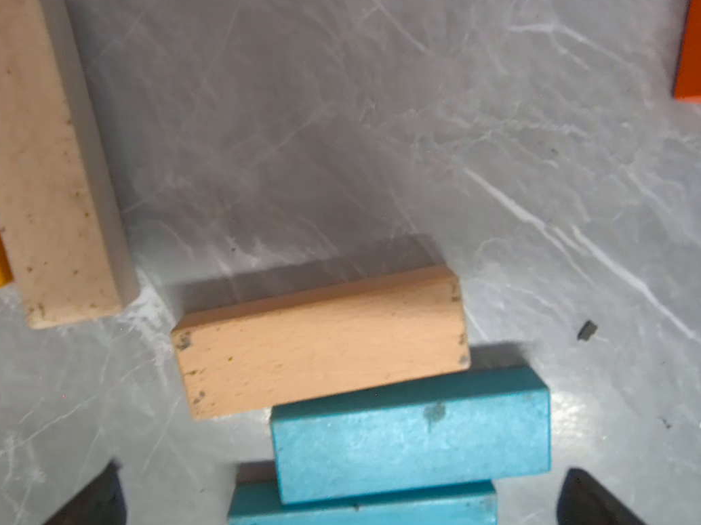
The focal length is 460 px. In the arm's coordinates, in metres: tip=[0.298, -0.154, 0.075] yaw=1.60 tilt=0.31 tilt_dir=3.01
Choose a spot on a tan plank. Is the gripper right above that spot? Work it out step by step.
Tan plank: at (366, 334)
Spot straight below the gripper: (338, 382)
Offset right in the picture ≈ 0.009 m
Offset up in the picture ≈ 0.016 m
Picture right, in the arm's axes = (cos(yaw), sin(yaw)) = (cos(1.60), sin(1.60)) = (-0.029, 1.000)
Picture up, in the arm's axes = (-sin(yaw), cos(yaw)) = (-1.000, -0.029)
Move = offset right × picture right + offset up × picture up = 0.009 × (-0.029, 1.000) + 0.016 × (-1.000, -0.029) = (-0.016, 0.009) m
Target = tip + move = (0.298, -0.154) + (-0.016, 0.009) = (0.282, -0.145) m
Distance to move = √((-0.016)² + 0.009²) = 0.018 m
Lined up (within 0.02 m)? 0.018 < 0.02, so yes
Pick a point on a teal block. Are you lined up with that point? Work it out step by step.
Teal block: at (461, 427)
Spot straight below the gripper: (338, 382)
Offset right in the picture ≈ 0.040 m
Offset up in the picture ≈ -0.015 m
Picture right, in the arm's axes = (cos(yaw), sin(yaw)) = (cos(1.60), sin(1.60)) = (-0.029, 1.000)
Picture up, in the arm's axes = (-sin(yaw), cos(yaw)) = (-1.000, -0.029)
Move = offset right × picture right + offset up × picture up = 0.040 × (-0.029, 1.000) + (-0.015) × (-1.000, -0.029) = (0.014, 0.040) m
Target = tip + move = (0.298, -0.154) + (0.014, 0.040) = (0.312, -0.114) m
Distance to move = √(0.014² + 0.040²) = 0.042 m
Lined up (within 0.02 m)? 0.042 ≥ 0.02, so no
